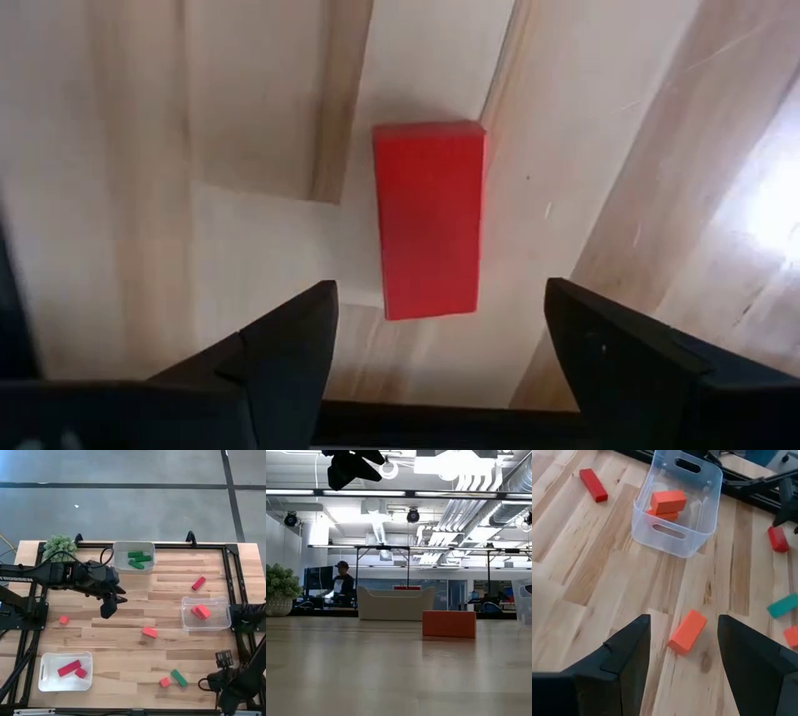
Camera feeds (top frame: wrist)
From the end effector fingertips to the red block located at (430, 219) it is 2.2 centimetres.
